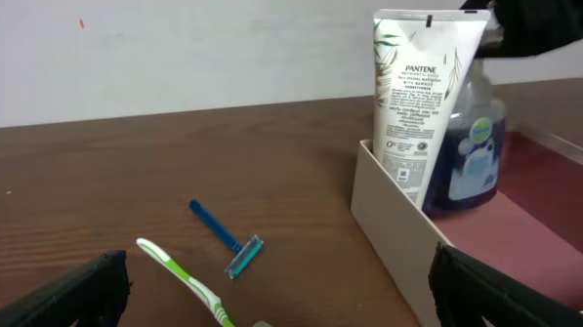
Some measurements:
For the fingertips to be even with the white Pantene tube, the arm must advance 16.4 cm.
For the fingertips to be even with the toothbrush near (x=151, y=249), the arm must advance 16.2 cm.
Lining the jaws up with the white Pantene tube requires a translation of 10.9 cm right and 4.5 cm up.
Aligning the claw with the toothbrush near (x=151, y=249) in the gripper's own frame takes 11.8 cm left and 14.7 cm down.
